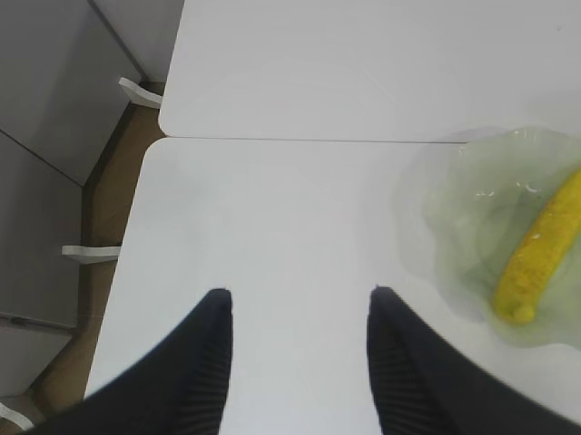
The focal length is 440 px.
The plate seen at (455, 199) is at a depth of 474 mm.
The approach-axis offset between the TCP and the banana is 283 mm.
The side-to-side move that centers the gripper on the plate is 169 mm to the right.
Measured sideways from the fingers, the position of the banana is 236 mm to the right.
